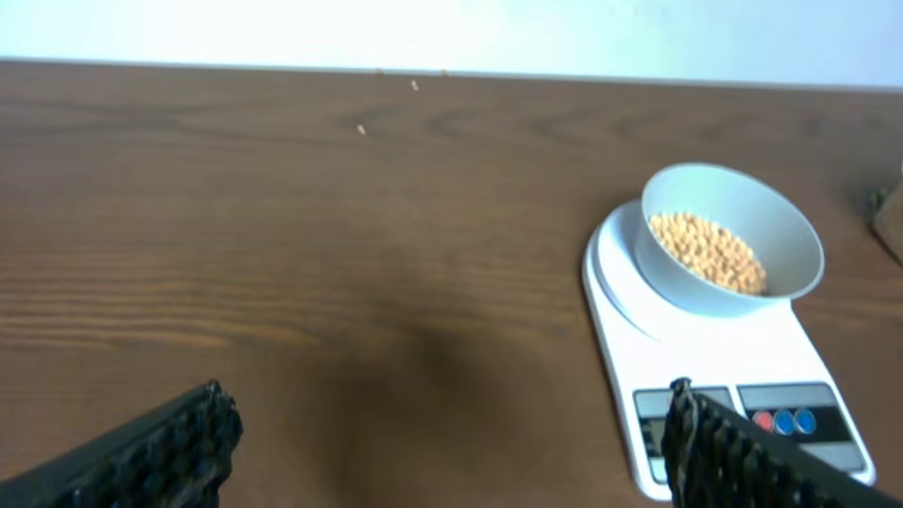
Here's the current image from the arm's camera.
To grab the bowl at 710,191, should the gripper move toward the right or left side of the image?
(a) left (b) right
b
Turn this picture through a half turn: is the bowl at 710,191 then on the left or right of it?
(a) right (b) left
b
With the camera held level facing south, which way from centre lies the scale at 748,357, west or east?
(a) east (b) west
b
